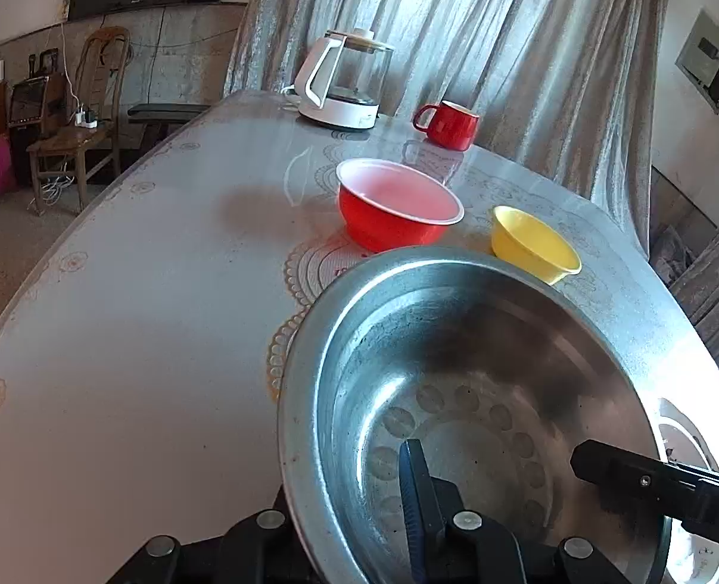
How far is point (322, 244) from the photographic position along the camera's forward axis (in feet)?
1.006

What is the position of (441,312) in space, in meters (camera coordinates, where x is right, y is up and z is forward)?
(0.036, -0.009, 0.159)

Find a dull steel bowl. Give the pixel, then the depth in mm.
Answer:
[467, 390], 167 mm

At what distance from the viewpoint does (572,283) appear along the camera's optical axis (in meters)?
0.414

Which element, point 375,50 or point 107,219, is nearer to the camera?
point 107,219

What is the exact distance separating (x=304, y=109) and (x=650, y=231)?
9.141ft

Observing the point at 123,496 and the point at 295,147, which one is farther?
the point at 295,147

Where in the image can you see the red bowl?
(399, 212)

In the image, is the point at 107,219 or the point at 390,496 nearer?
the point at 390,496

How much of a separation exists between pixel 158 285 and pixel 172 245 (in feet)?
0.152

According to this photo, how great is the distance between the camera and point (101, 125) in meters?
1.483

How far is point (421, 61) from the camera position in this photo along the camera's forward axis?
150.9 centimetres

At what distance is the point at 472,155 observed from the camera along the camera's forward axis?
0.716 meters

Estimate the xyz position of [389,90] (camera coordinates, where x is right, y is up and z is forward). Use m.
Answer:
(0.142, 1.017, 1.630)

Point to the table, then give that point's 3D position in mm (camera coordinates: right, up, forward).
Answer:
[134, 355], at (-130, -31, 180)

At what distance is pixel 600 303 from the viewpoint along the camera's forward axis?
1.322ft

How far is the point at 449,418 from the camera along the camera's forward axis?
0.155 metres

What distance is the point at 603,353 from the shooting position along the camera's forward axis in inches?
6.32

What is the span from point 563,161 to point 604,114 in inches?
14.53

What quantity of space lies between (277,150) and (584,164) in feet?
5.663
